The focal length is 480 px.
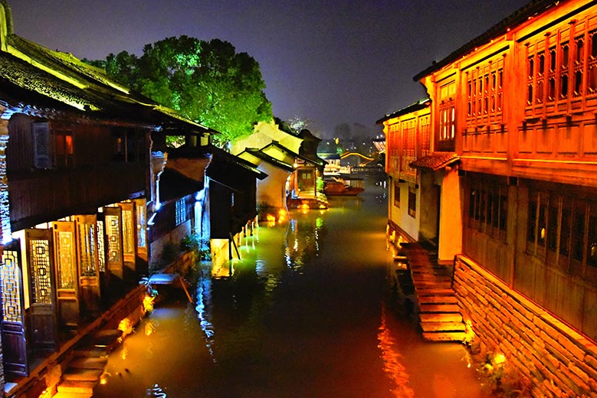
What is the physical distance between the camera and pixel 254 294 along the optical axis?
2351 centimetres

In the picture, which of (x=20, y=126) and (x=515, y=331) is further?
(x=515, y=331)

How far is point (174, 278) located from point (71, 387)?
27.9ft

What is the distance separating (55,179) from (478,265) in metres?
14.1

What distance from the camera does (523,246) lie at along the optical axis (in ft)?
45.4

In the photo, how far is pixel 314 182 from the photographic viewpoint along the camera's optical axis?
2425 inches

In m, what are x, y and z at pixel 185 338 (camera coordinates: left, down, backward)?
(4.21, 5.21, -17.81)

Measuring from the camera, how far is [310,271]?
27878 millimetres

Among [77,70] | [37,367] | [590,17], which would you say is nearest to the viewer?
[590,17]

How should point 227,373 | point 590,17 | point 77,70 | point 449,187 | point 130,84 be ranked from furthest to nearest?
1. point 130,84
2. point 77,70
3. point 449,187
4. point 227,373
5. point 590,17

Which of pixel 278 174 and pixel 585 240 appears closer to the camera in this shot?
pixel 585 240

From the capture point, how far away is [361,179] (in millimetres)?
76867

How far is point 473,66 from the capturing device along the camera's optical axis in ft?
56.4

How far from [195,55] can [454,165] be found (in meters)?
34.4

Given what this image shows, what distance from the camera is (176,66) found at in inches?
1821

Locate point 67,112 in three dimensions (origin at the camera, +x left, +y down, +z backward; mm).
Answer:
(5833, -2193, -11804)

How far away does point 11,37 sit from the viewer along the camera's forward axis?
17.5 meters

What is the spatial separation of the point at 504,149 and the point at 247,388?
10.4 metres

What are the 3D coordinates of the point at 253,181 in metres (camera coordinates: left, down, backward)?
(3.47, -1.33, -36.40)

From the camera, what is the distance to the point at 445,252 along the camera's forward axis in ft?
64.3

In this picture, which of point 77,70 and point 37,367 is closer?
point 37,367

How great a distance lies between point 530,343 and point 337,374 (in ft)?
18.8

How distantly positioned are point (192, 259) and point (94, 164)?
13854 mm
